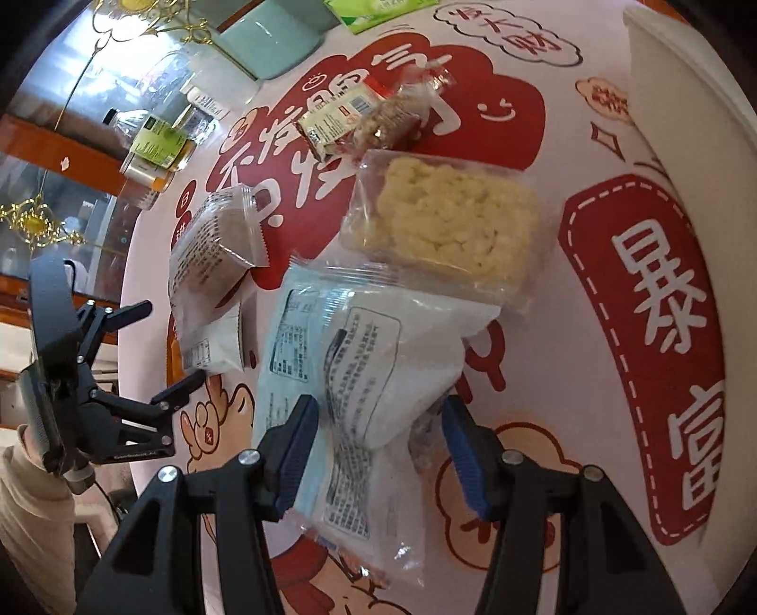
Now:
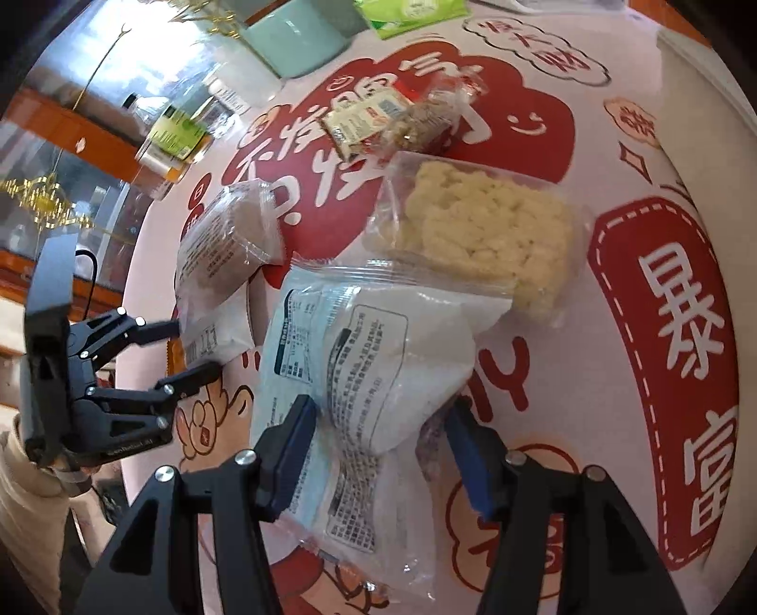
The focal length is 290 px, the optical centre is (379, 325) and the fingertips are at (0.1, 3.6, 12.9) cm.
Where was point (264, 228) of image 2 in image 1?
[248, 233]
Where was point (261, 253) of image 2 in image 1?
[247, 258]
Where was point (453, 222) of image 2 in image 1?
[421, 217]
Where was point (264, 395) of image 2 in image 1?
[262, 392]
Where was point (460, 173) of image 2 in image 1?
[428, 168]
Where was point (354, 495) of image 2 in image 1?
[348, 485]
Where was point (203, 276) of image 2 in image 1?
[195, 283]
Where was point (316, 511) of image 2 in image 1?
[314, 500]
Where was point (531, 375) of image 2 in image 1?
[507, 357]
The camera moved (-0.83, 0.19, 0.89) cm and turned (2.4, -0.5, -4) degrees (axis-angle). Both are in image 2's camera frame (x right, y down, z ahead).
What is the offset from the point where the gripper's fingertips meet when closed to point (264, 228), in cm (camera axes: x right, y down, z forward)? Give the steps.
In image 1: (248, 233)
Lens distortion: too large to triangulate
Depth by eye ≈ 18.0 cm
Right of the camera ≈ -7.9 cm
Down from the camera ≈ -6.7 cm
Offset = (right, down, depth) − fingertips = (-7.9, -6.7, 18.0) − (0.1, 3.6, 12.9) = (-8.0, -10.3, 5.1) cm
Between the fingers? no
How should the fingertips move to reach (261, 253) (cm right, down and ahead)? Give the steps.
In image 1: (247, 258)
Lens distortion: small
With the camera's turn undone = (247, 258) rotated by (-2.4, 0.5, 4) degrees = (256, 262)
Disparity in y = 262 − 253 = 9 px, too small to triangulate
Depth by eye ≈ 17.4 cm
Right of the camera ≈ -7.7 cm
Down from the camera ≈ -4.7 cm
Offset = (right, down, depth) − fingertips = (-7.7, -4.7, 17.4) − (0.1, 3.6, 12.9) = (-7.8, -8.3, 4.5) cm
Between the fingers? no
